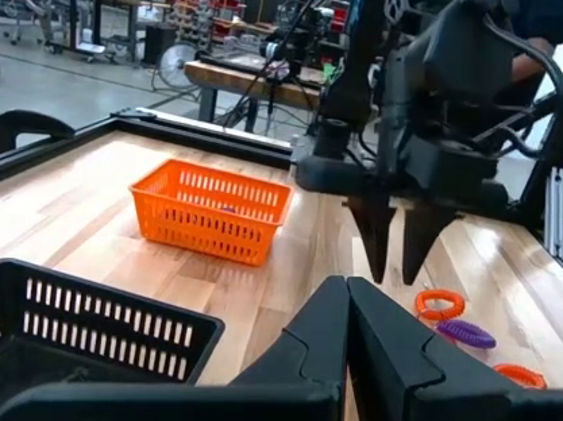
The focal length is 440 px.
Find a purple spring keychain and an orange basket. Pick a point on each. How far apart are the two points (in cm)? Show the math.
Purple spring keychain: at (458, 328), depth ≈ 40.3 cm
Orange basket: at (211, 211), depth ≈ 41.7 cm
Difference across the image ≈ 25.6 cm
Depth difference = 41.7 − 40.3 = 1.4 cm
Distance = √(difference across the image² + depth difference²) = √(25.6² + 1.4²) = 25.6 cm
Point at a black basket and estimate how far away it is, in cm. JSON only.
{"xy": [26, 327], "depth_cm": 29.3}
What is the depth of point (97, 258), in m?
0.403
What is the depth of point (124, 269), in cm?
39.7
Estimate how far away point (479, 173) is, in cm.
33.5
